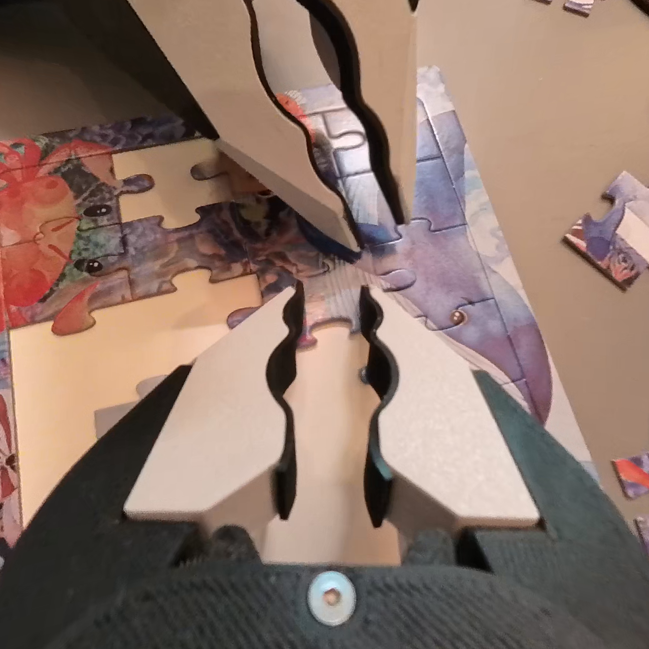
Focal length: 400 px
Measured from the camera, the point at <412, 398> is 8.5 centimetres away.
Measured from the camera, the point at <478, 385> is 8.8 centimetres away.
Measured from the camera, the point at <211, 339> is 15.6 centimetres away.
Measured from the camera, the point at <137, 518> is 6.4 centimetres away.
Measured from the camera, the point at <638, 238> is 16.8 centimetres away.
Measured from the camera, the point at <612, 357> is 15.7 centimetres away.
